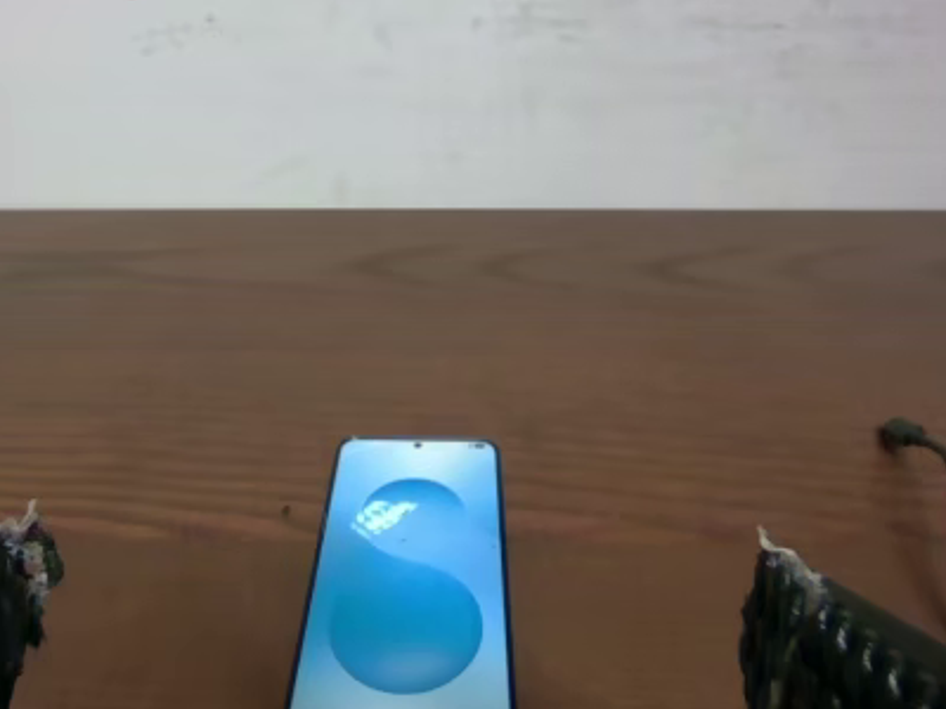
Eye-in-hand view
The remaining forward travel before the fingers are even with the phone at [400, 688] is 11 cm.
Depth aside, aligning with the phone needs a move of 0 cm to the right and 15 cm down.
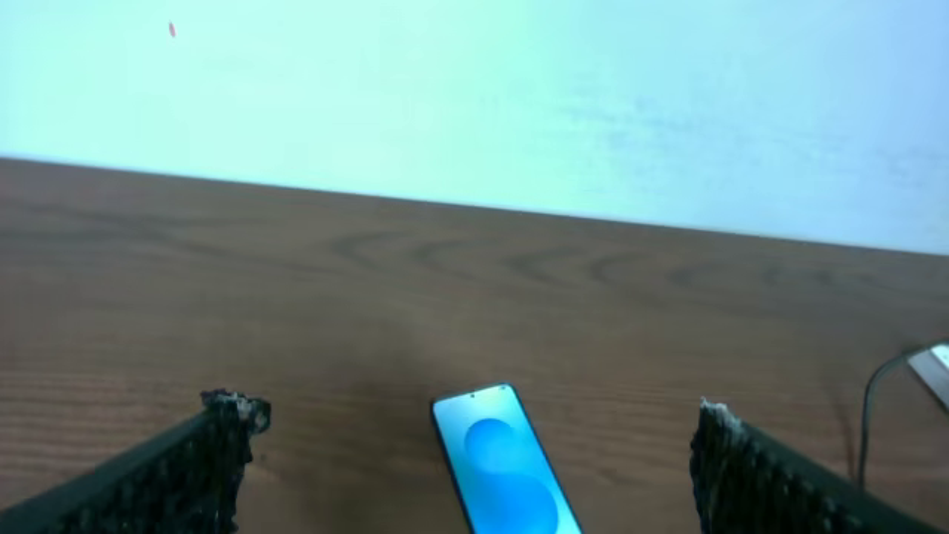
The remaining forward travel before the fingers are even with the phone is 18 cm.
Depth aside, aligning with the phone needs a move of 2 cm to the right and 23 cm down.
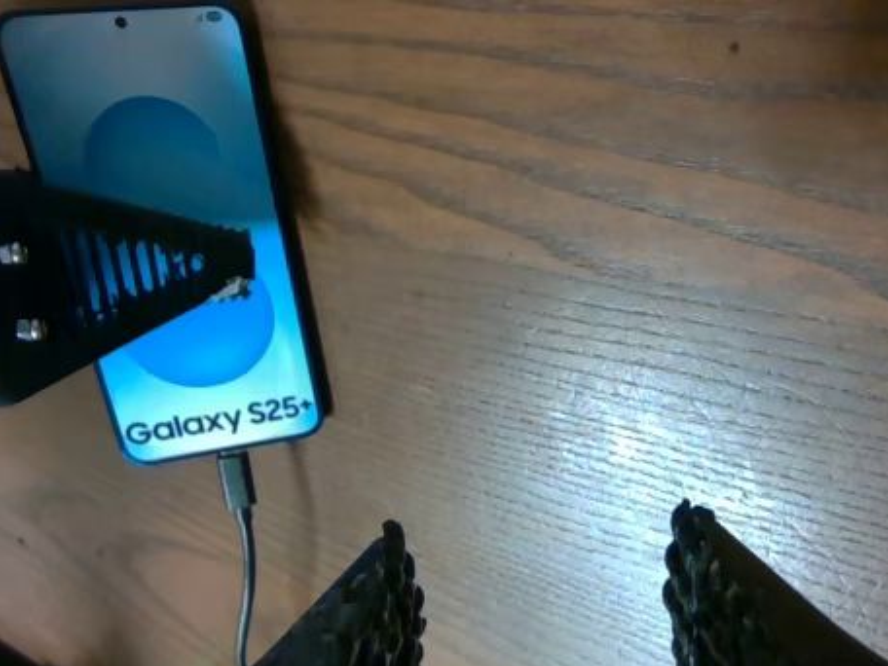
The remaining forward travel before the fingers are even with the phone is 15 cm.
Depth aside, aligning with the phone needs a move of 13 cm to the left and 7 cm up.
